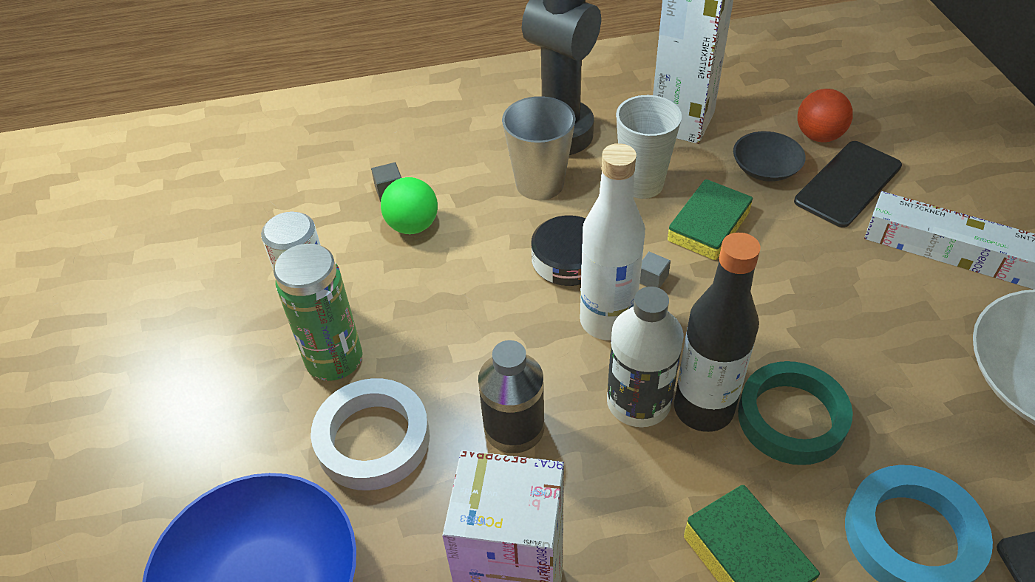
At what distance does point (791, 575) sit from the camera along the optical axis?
0.72m

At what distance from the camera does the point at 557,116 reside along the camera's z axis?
105.0cm

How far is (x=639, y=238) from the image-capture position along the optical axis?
830 mm

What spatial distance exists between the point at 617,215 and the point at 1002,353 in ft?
1.42

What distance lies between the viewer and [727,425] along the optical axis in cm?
85.6

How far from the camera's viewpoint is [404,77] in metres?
1.25

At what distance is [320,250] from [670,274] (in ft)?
1.29

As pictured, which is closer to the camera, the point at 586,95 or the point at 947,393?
the point at 947,393

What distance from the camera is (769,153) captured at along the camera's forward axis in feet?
3.64

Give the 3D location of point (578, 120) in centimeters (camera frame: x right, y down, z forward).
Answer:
(7.8, -21.8, 111.7)

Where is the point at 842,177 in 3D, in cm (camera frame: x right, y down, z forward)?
(39.8, -13.9, 107.0)

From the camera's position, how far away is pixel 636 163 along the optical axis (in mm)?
1023

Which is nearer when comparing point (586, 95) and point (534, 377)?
point (534, 377)

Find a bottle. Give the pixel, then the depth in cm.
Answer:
[719, 340], 74.6 cm

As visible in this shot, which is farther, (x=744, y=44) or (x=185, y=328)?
(x=744, y=44)

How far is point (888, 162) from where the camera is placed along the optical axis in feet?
3.56

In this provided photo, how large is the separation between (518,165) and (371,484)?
419mm

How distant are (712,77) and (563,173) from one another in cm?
22.0
